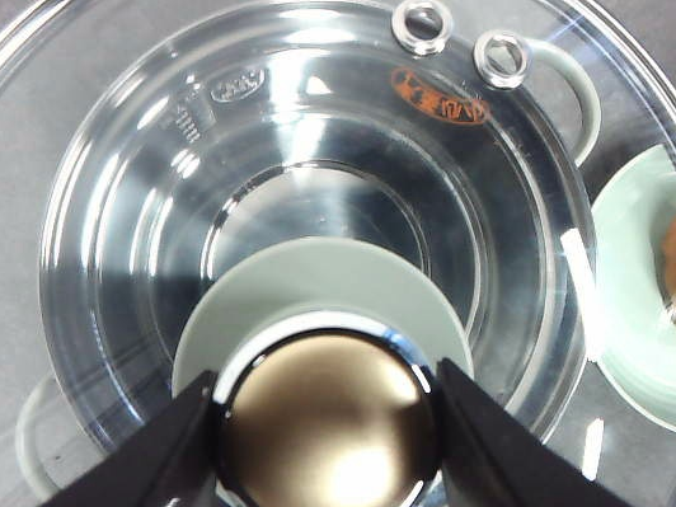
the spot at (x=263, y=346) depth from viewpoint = 10.5 centimetres.
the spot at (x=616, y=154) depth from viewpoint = 40.7 centimetres.
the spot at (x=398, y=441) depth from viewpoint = 9.2 centimetres.
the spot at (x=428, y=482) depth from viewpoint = 8.0 centimetres.
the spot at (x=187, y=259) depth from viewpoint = 30.2 centimetres.
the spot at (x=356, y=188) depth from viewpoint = 34.5 centimetres.
